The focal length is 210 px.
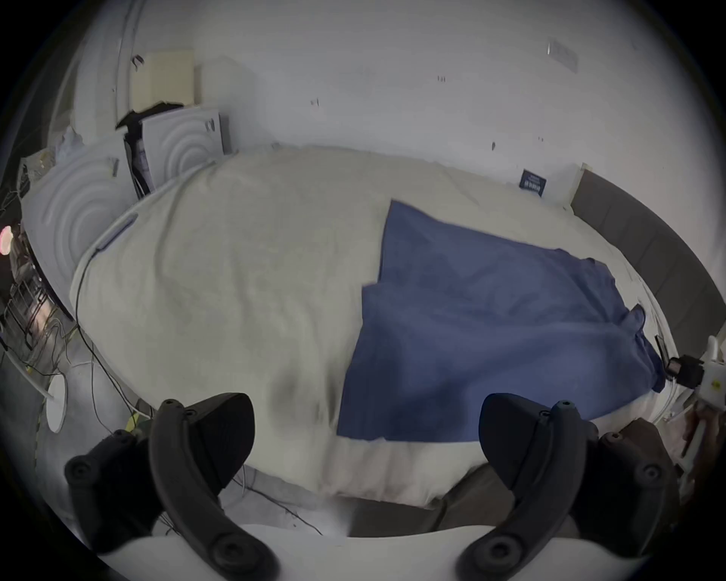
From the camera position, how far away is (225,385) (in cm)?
14.5

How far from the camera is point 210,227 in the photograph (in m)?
0.300

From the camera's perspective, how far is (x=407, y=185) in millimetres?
499

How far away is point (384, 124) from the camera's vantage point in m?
0.903

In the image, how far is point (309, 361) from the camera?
171 mm

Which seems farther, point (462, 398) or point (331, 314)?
point (331, 314)

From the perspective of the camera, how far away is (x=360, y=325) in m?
0.200

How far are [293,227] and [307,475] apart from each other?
305 mm

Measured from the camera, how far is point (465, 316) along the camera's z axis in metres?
0.214

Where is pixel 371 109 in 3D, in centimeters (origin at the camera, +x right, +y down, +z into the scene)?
(4.4, -94.3, 85.5)

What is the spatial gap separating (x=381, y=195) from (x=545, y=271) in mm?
354

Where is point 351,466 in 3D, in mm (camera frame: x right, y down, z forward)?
(-9, 125, 121)

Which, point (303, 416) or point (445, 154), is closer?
point (303, 416)

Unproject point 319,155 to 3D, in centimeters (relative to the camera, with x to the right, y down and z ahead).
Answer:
(-16.8, -51.8, 70.8)

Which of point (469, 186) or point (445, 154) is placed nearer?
point (469, 186)

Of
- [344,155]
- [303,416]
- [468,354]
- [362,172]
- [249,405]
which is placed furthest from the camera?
[344,155]

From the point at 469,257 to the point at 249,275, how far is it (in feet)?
0.983

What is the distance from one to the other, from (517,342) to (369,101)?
3.995ft

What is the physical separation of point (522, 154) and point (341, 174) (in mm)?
1070

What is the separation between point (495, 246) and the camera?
330 millimetres

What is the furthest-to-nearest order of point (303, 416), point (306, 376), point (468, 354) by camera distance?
point (468, 354)
point (306, 376)
point (303, 416)

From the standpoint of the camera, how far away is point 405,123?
88.0 centimetres

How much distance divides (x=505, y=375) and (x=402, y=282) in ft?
0.494
